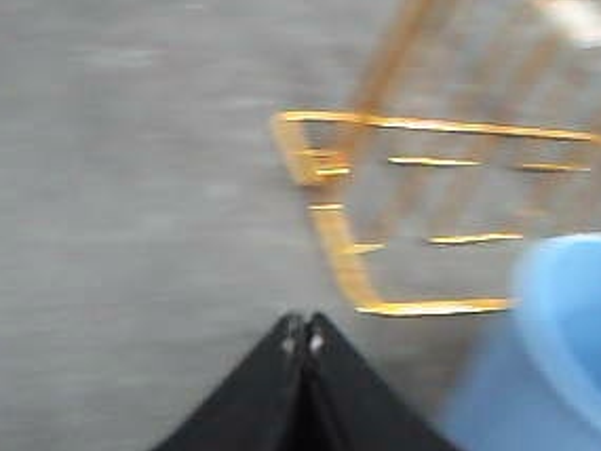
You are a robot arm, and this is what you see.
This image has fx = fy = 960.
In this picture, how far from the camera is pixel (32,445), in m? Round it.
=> roughly 0.30 m
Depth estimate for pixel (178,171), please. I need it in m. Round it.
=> roughly 0.41 m
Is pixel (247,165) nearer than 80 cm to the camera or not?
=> yes
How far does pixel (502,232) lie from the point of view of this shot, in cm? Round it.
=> roughly 46 cm
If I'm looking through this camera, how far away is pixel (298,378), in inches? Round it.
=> roughly 4 in
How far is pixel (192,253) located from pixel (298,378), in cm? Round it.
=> roughly 27 cm
